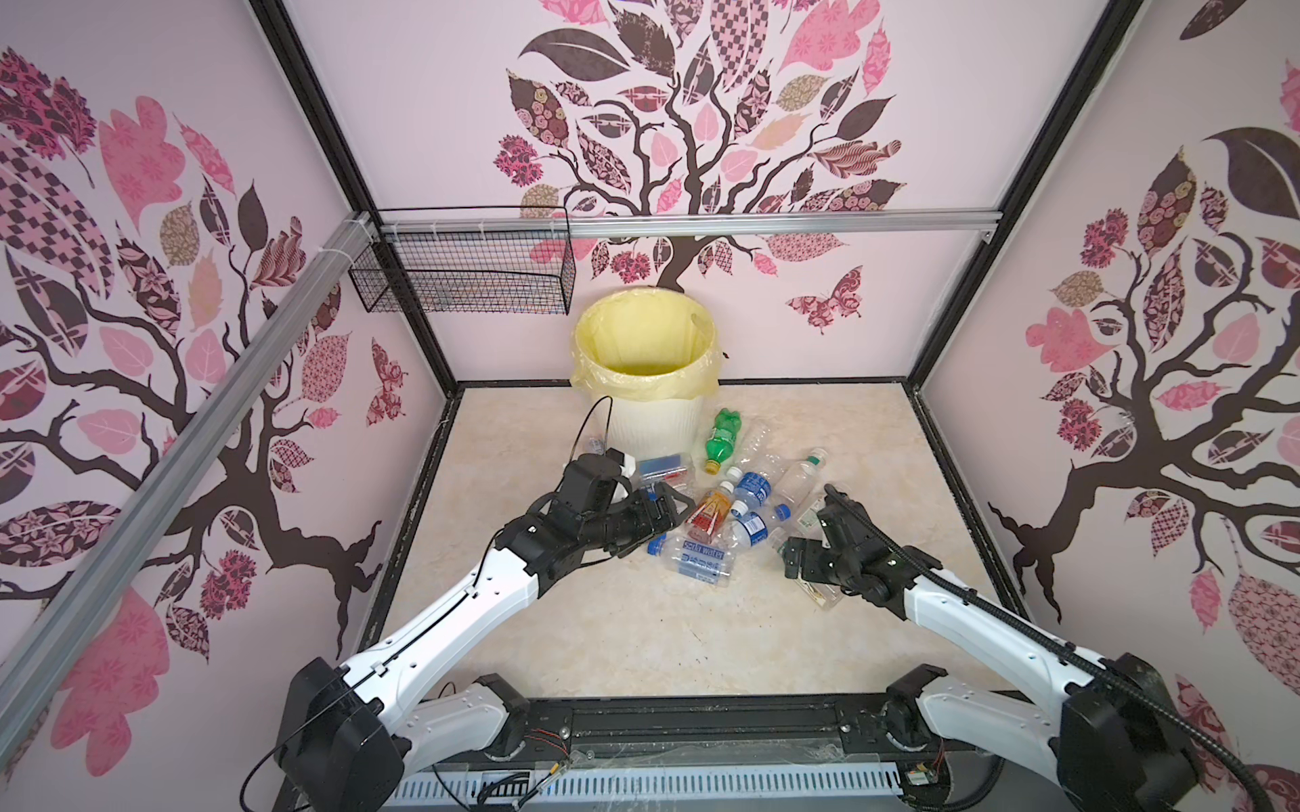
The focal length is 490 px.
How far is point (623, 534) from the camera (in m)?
0.657
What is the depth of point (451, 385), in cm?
123.3
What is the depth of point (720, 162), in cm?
87.7
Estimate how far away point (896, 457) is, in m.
1.095
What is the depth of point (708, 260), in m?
1.038
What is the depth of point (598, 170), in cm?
88.6
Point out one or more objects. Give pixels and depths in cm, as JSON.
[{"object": "clear unlabelled crumpled bottle", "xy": [755, 447], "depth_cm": 104.7}, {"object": "yellow plastic bin liner", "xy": [634, 344], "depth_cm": 107.9}, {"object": "soda water labelled bottle", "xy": [703, 562], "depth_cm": 87.4}, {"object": "black wire mesh basket", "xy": [376, 297], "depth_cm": 90.0}, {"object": "green bottle near bin", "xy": [726, 425], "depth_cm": 109.3}]
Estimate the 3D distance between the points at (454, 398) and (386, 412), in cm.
24.7
